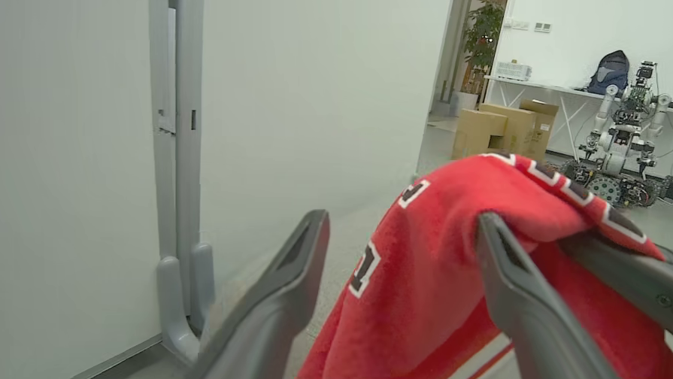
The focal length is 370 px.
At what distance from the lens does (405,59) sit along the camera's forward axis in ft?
3.82

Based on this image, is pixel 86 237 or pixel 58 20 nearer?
pixel 58 20

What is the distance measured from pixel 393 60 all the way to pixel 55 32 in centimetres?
83.0

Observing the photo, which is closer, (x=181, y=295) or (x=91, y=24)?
(x=91, y=24)

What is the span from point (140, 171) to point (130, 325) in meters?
0.27

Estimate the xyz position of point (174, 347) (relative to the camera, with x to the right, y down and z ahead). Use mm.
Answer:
(-294, 290, 704)

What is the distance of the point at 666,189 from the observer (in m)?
2.55

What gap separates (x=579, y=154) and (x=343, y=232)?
2750 millimetres

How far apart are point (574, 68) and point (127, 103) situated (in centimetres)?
386.2

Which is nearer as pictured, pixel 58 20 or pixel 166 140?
pixel 58 20

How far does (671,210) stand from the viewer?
93.74 inches

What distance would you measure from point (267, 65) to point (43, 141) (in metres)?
0.38

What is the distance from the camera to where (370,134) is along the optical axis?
1.13 metres

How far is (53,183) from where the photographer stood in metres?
0.53

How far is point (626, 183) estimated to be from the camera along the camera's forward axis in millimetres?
2204

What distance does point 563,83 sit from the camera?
333.6 centimetres

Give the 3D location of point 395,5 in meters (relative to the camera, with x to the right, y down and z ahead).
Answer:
(0.167, -0.519, 1.032)

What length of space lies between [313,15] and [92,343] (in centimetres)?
73.3

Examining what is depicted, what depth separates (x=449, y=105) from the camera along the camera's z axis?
4610 millimetres

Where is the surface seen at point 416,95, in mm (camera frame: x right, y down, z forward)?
(290, -337, 1296)

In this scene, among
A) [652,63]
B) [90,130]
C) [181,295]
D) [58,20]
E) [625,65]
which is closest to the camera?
[58,20]

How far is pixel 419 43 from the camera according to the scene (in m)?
1.21

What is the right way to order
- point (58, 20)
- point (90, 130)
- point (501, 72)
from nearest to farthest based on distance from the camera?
point (58, 20), point (90, 130), point (501, 72)
